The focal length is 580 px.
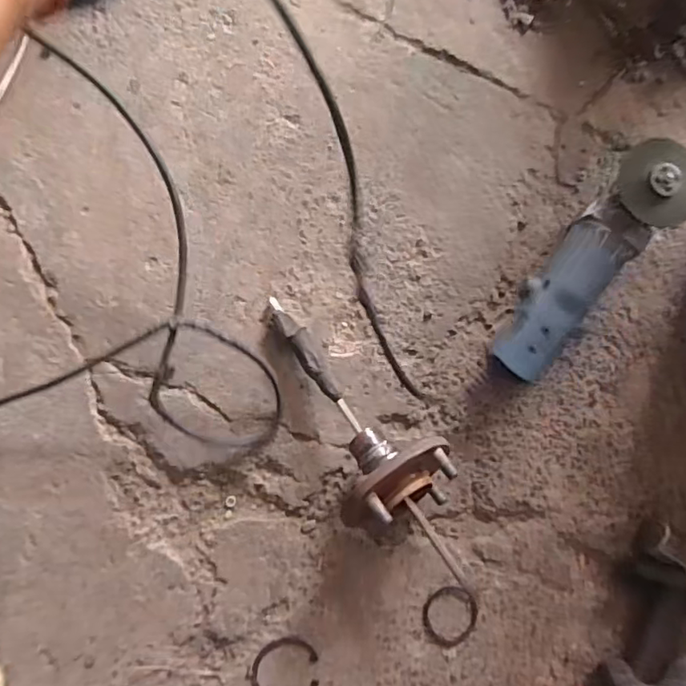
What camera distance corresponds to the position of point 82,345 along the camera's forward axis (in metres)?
0.540

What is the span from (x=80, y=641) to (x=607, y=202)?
64.4 centimetres

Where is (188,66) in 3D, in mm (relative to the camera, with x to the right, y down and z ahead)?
(-154, -275, 568)

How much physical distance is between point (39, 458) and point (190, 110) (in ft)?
1.186

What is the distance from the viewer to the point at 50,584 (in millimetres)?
526

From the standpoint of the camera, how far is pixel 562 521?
0.604m

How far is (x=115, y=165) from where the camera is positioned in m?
0.552

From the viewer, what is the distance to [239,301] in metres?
0.563

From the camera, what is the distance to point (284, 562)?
560mm

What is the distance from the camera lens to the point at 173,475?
1.813ft

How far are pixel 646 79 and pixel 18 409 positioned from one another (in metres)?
0.734

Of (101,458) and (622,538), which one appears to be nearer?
(101,458)

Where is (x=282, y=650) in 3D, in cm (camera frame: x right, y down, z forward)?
(-5.9, 29.4, 55.7)

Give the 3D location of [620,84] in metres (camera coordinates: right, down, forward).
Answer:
(0.304, -0.284, 0.635)

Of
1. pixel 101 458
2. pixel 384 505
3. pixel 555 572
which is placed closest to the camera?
pixel 384 505

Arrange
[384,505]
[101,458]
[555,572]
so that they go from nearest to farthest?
[384,505] < [101,458] < [555,572]

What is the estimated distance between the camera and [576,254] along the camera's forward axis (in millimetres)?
563

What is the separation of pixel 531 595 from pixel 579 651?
0.079 meters

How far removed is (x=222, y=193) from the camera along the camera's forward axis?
1.859 feet

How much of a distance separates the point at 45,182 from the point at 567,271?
0.508 metres

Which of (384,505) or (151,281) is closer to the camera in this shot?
(384,505)

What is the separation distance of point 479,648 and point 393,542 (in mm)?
138
